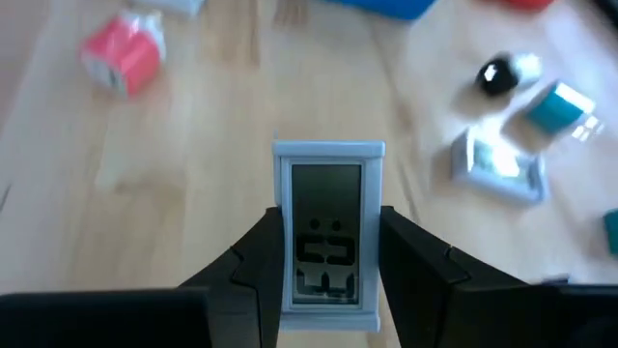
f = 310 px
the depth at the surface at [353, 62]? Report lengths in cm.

24.6 centimeters.

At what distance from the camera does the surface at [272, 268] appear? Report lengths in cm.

7.5 centimeters.

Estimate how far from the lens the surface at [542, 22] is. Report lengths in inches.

14.0 inches.

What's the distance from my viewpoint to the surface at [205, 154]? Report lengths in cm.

18.2 centimeters.

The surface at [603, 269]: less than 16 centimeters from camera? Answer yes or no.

No.

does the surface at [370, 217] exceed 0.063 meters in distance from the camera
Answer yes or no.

Yes.

